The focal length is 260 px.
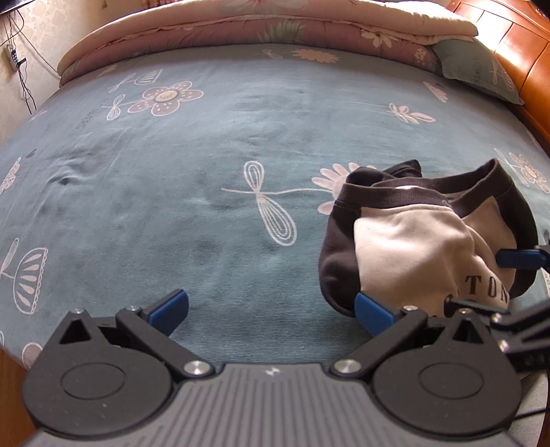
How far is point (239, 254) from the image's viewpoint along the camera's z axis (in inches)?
10.61

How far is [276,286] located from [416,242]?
0.459ft

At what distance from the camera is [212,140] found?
0.380 meters

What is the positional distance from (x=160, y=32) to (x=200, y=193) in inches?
35.26

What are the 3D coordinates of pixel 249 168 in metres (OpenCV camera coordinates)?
(-0.032, -0.087, 0.342)

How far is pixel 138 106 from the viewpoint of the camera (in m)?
0.472

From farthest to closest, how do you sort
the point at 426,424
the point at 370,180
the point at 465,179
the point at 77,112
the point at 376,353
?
the point at 77,112 > the point at 370,180 > the point at 465,179 > the point at 376,353 > the point at 426,424

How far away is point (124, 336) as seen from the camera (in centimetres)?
7.6

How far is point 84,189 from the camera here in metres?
0.326

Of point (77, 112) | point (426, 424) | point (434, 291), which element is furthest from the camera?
point (77, 112)

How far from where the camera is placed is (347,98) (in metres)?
0.484

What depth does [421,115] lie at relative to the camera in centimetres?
47.0

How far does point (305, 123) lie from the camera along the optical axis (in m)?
0.417

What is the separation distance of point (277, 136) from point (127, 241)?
0.272m

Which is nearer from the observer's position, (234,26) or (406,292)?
(406,292)

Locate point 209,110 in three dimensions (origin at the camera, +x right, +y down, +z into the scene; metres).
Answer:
(-0.121, -0.233, 0.441)

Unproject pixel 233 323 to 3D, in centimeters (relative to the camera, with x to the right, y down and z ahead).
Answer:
(-3.7, 8.6, 23.0)

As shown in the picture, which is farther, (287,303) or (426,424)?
(287,303)

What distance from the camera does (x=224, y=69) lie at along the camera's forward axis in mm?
571

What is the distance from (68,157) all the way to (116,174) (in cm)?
17.9

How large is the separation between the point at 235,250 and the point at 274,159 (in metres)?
0.155

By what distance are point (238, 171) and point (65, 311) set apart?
11.48 inches

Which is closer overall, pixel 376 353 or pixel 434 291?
pixel 376 353
